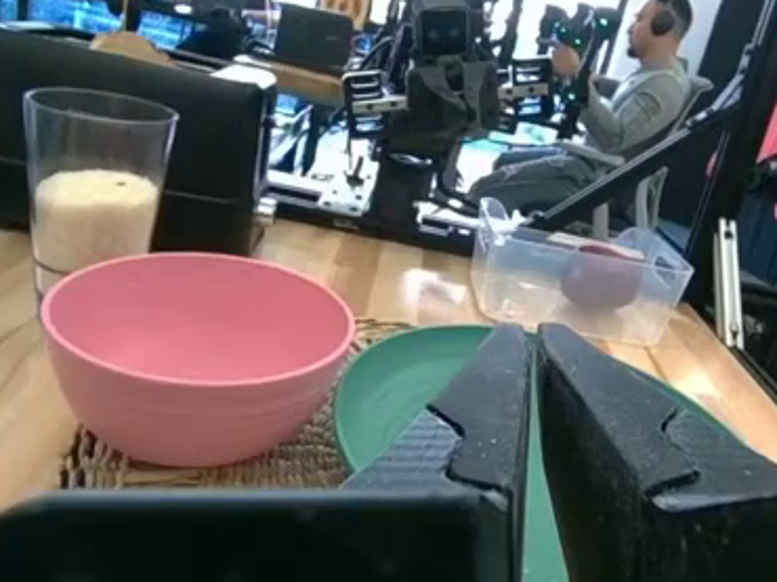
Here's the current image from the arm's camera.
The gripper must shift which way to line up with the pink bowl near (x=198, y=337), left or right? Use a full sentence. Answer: Aligning the TCP with the pink bowl near (x=198, y=337) requires a shift to the left.
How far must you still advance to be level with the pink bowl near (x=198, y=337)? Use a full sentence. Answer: Projected onto the approach axis, the distance from the fingertips to the pink bowl near (x=198, y=337) comes to 26.1 cm.
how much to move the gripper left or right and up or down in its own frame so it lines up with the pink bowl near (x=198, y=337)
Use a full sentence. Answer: In the end effector's frame, pointing the fingers straight at the pink bowl near (x=198, y=337) calls for a shift of 17.2 cm to the left and 13.9 cm down.
